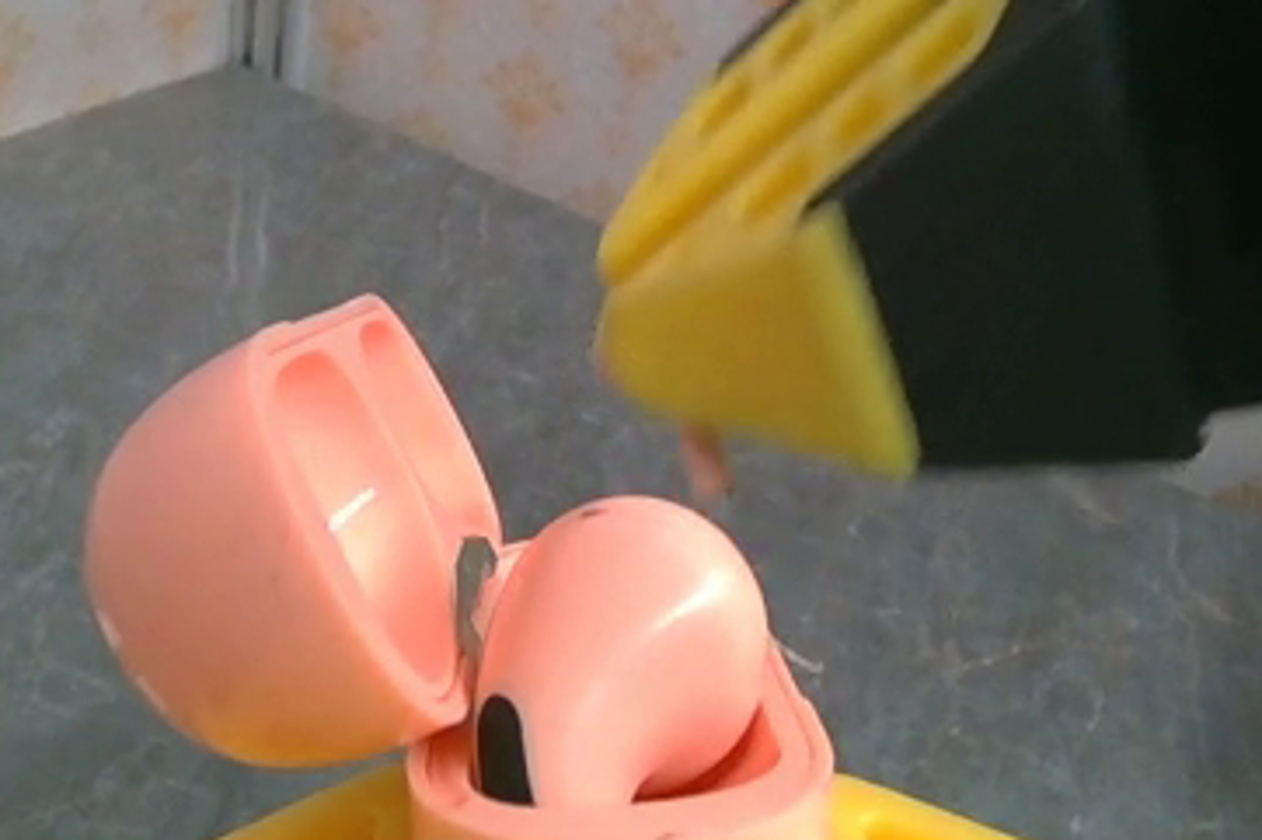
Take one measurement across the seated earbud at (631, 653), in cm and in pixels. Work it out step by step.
True size ≈ 1.5 cm
Edges: (482, 653), (768, 653)
Size in the image = 768 − 482 = 286 px
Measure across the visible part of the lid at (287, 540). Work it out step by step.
True size ≈ 2.0 cm
Edges: (212, 363), (378, 751)
Size in the image = √((378 − 212)² + (751 − 363)²) = 422 px
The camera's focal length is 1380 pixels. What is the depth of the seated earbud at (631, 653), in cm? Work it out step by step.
Distance = focal length × true size / size in the image = 1380 × 1.5 / 286 = 7.2 cm
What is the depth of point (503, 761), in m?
0.064
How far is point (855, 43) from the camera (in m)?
0.179
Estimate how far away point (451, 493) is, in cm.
8.7
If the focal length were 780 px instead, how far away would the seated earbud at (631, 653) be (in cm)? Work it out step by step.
Distance = focal length × true size / size in the image = 780 × 1.5 / 286 = 4.1 cm
